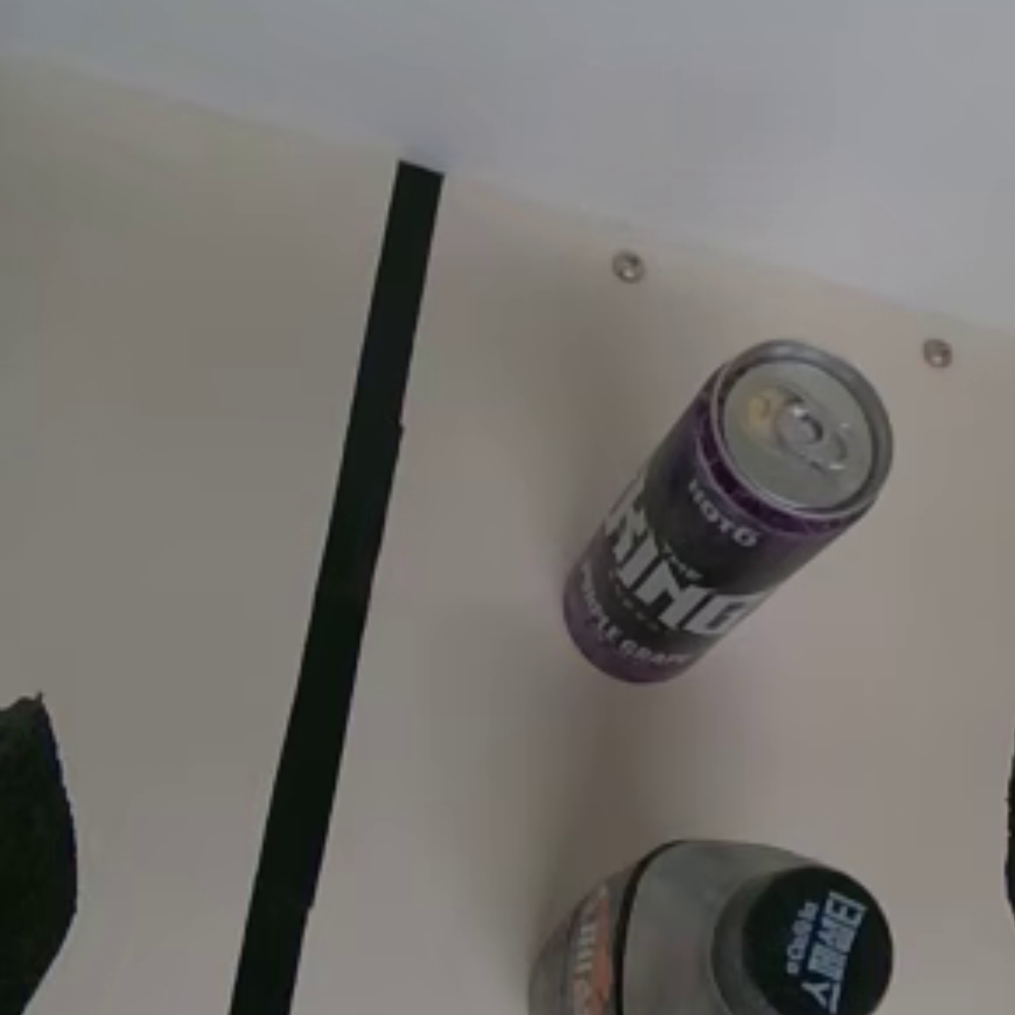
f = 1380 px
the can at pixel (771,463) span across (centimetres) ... 5
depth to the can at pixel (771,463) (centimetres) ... 37
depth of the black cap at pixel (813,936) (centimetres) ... 32
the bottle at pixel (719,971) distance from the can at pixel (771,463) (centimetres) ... 14
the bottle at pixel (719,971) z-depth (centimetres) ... 32
